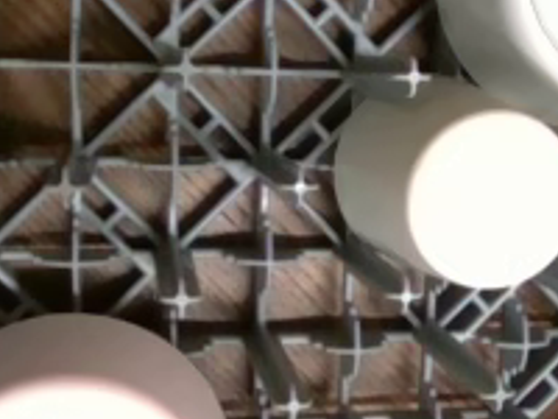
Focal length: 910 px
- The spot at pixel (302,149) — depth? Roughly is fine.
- 15 in
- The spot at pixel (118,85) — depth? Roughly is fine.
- 14 in
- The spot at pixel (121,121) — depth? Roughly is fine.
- 14 in
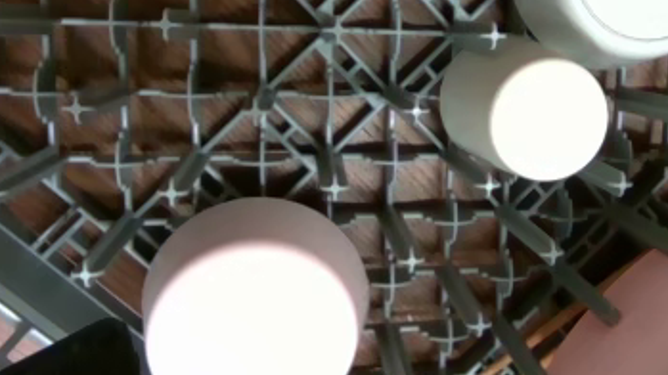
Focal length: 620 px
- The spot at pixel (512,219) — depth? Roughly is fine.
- 15 in
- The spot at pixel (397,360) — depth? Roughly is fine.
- 15 in
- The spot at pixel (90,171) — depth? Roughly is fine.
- 15 in
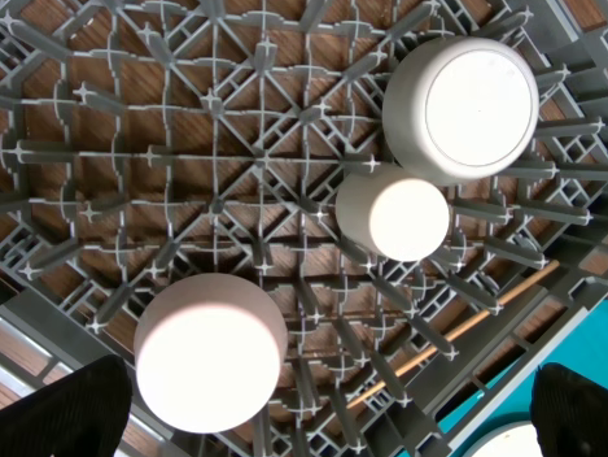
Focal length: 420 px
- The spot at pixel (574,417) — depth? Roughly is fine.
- 3 in
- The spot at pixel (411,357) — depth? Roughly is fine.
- 16 in
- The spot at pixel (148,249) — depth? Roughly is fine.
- 15 in
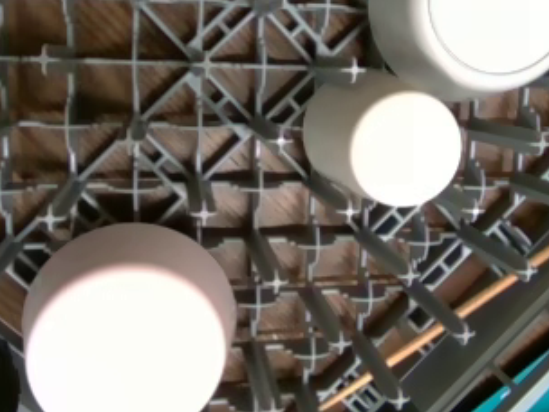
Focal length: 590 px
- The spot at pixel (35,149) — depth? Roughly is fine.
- 14 in
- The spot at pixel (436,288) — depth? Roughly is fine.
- 17 in
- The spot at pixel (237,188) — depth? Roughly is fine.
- 15 in
